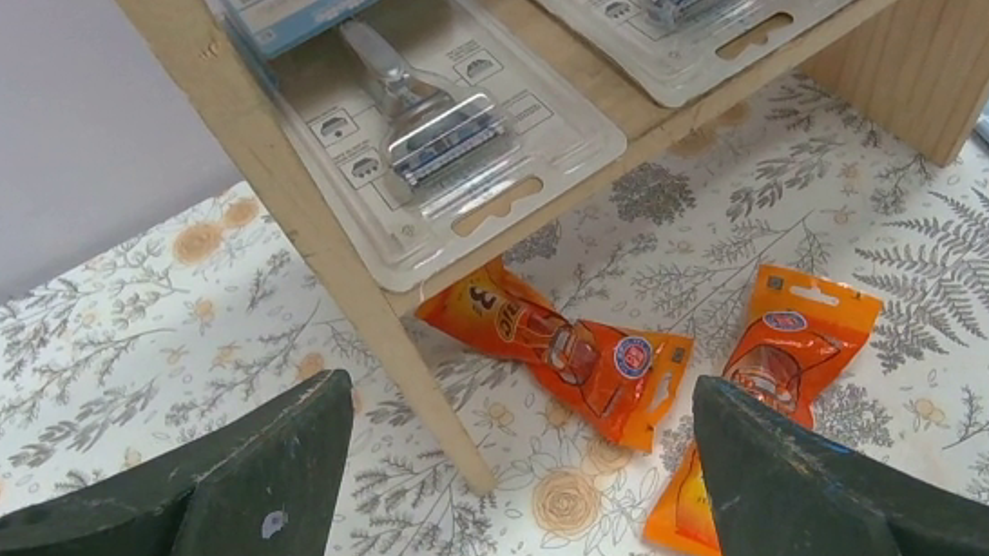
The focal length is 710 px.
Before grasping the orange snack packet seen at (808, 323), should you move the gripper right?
yep
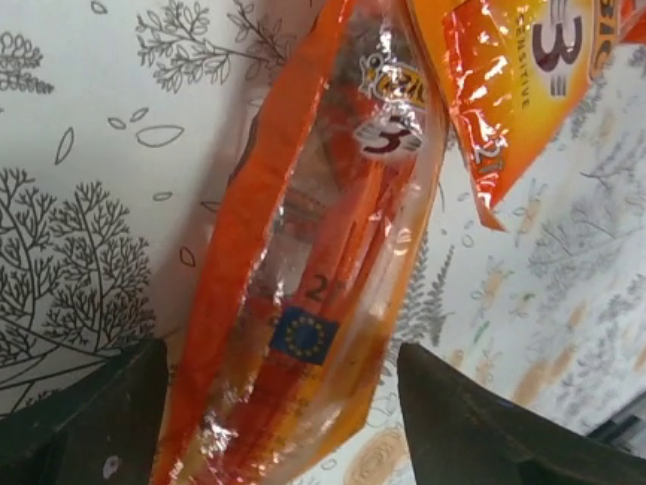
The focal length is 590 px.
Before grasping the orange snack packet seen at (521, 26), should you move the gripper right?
yep
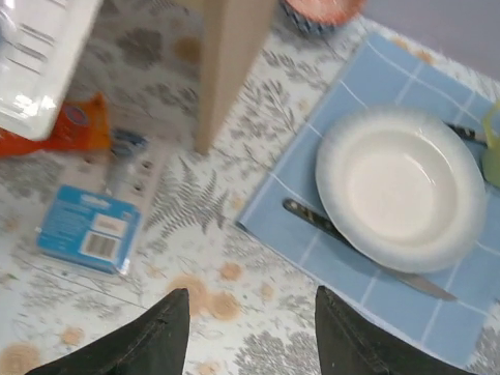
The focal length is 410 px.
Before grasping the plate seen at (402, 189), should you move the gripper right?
yep
